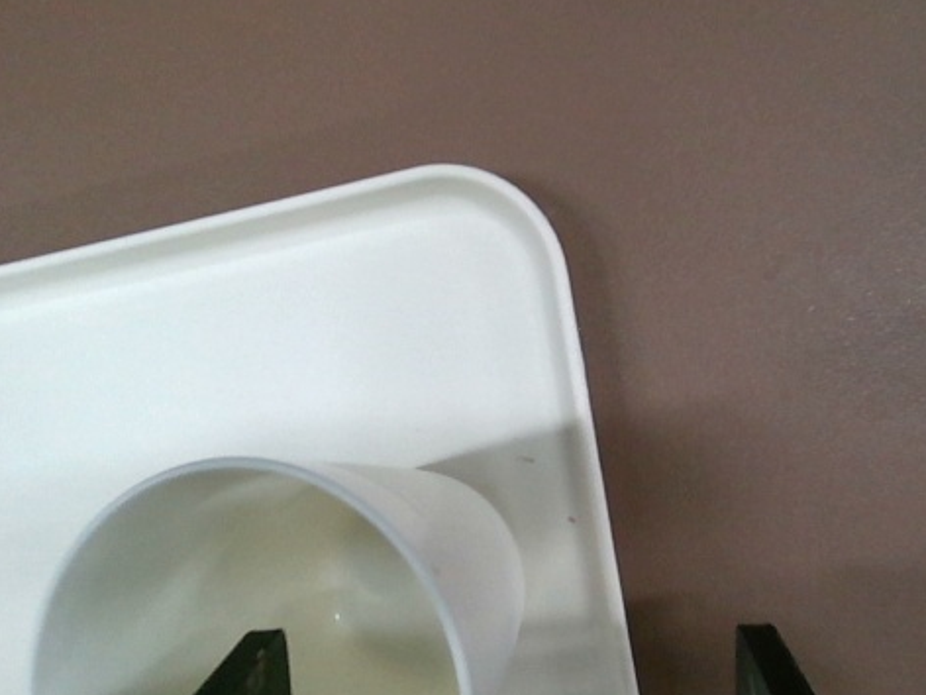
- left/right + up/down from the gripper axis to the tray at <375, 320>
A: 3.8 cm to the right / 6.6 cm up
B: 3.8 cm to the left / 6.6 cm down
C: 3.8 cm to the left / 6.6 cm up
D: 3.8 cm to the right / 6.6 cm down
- C
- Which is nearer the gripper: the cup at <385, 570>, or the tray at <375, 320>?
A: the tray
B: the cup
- B
